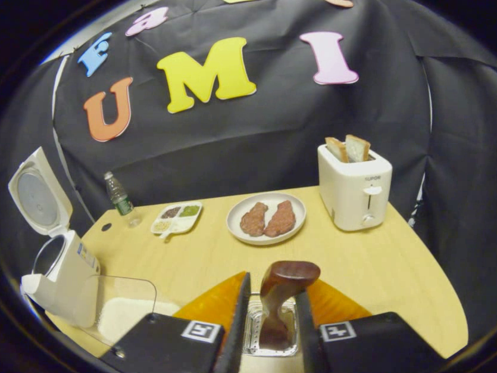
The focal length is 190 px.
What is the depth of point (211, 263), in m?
0.394
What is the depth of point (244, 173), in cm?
74.9
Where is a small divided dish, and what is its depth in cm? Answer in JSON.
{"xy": [175, 220], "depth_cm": 55.7}
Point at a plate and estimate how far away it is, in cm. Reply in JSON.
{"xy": [271, 199], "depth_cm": 57.4}
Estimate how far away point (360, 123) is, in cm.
63.0
